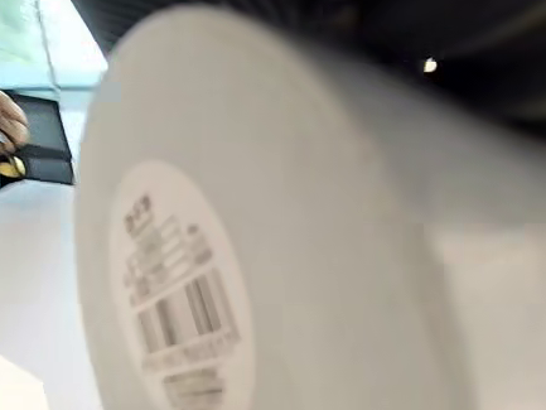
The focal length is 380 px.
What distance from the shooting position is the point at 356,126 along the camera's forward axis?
4.7 cm

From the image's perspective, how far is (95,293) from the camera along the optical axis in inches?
3.54

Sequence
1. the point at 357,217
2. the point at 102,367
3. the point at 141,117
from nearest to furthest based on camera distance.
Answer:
the point at 357,217 < the point at 141,117 < the point at 102,367

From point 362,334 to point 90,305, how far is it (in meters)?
0.071

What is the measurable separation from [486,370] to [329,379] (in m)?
0.020

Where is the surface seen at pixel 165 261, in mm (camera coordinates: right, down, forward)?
(-19, 10, 71)

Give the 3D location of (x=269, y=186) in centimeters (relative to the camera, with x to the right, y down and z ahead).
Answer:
(0.0, -0.3, 5.4)

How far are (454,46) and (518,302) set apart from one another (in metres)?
0.035

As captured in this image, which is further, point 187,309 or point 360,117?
point 187,309

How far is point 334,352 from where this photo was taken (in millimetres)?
51

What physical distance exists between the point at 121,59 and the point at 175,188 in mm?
26

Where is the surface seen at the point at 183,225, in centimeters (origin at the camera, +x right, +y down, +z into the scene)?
(-1.5, 0.3, 6.6)

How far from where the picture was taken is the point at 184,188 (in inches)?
2.54

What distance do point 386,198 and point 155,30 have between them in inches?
1.83

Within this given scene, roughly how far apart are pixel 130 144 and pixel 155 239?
0.018 metres

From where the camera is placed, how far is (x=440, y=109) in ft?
0.179

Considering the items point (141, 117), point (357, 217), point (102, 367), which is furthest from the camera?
point (102, 367)

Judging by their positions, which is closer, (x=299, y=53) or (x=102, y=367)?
(x=299, y=53)

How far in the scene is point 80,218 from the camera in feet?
0.297

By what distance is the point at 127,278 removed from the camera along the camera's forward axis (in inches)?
3.14

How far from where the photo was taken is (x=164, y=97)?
0.064m

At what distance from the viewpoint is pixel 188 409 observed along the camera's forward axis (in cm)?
7.3

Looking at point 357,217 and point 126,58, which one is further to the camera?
point 126,58
